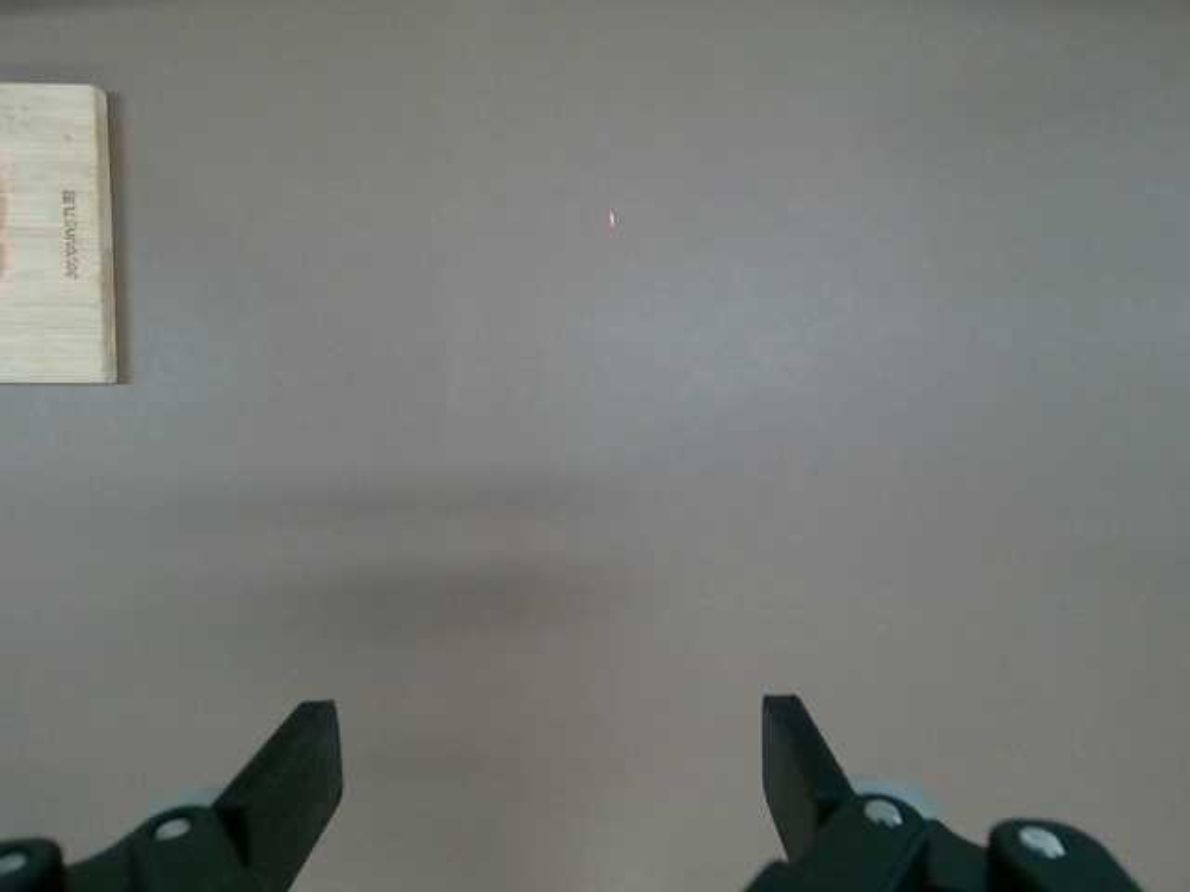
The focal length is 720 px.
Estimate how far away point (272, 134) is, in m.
0.59
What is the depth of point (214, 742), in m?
0.62
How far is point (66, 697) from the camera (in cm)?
62.3
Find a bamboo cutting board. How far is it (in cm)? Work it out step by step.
Location: (56, 181)
Edge pixels: (58, 86), (58, 381)
Apparent size = 381 - 86 = 295 px
True size ~ 23.9 cm
Distance from the camera = focal length * true size / apparent size = 720 * 23.9 / 295 = 58.3 cm
